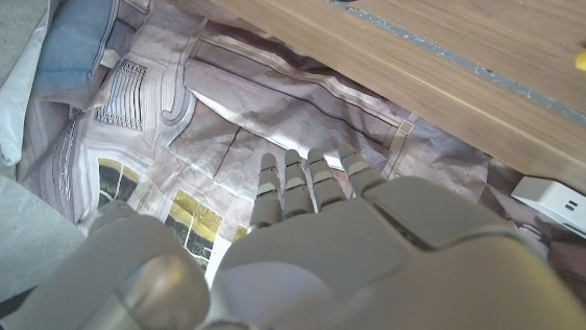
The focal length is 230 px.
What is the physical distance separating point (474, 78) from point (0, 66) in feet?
4.039

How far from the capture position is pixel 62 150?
744 mm

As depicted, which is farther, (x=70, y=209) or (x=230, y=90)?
(x=70, y=209)

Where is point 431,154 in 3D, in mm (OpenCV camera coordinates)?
(318, -24, 565)

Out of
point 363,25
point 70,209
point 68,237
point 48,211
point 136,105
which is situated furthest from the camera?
point 68,237

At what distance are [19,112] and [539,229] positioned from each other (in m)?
1.492

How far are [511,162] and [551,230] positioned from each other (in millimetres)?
154

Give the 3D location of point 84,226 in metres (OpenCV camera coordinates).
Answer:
(-0.734, 0.198, 0.764)

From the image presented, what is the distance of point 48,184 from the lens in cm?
78.3

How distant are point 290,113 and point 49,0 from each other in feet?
2.733

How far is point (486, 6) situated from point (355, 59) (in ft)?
0.832

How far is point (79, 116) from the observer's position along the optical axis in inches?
27.90

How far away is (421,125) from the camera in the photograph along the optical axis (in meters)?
0.564

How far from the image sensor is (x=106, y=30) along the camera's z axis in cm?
68.3

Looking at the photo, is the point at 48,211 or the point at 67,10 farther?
the point at 48,211

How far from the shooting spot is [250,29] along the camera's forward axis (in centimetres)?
60.1

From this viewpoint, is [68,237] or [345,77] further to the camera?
[68,237]

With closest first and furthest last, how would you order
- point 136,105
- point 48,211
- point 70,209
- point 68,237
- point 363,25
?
1. point 363,25
2. point 136,105
3. point 70,209
4. point 48,211
5. point 68,237

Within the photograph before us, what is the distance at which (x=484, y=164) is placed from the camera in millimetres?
525

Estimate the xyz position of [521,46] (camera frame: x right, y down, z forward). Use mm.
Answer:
(203, -97, 223)

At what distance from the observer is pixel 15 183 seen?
910mm

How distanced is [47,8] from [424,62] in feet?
3.490

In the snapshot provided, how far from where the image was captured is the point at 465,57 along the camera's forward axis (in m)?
0.276
